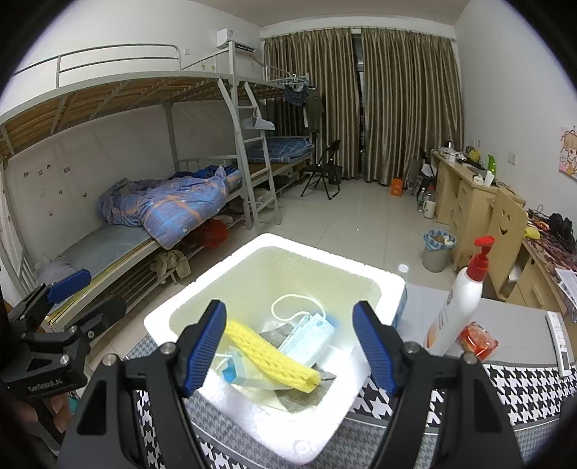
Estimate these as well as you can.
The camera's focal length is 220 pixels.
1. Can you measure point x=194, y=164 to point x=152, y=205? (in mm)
1331 mm
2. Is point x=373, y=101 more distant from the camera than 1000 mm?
yes
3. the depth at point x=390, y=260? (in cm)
165.3 cm
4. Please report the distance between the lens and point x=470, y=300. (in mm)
186 mm
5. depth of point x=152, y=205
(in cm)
114.8 cm
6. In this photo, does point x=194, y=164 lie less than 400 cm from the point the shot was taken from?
yes
